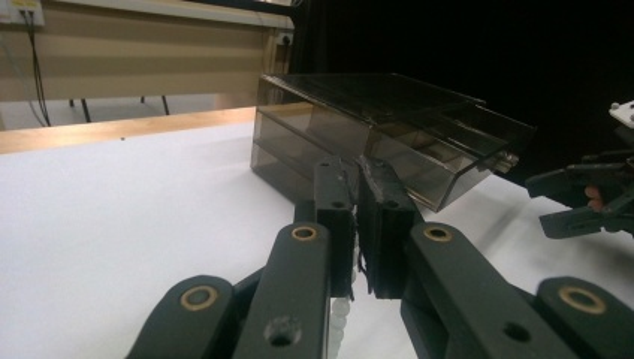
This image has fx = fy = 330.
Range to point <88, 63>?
Its depth is about 49.7 in.
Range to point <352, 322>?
Its depth is about 8.2 in.
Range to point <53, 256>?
Its depth is about 8.2 in.
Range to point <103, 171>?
Its depth is about 11.9 in.
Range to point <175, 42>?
Its depth is about 56.4 in.
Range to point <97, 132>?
Its depth is about 15.5 in.
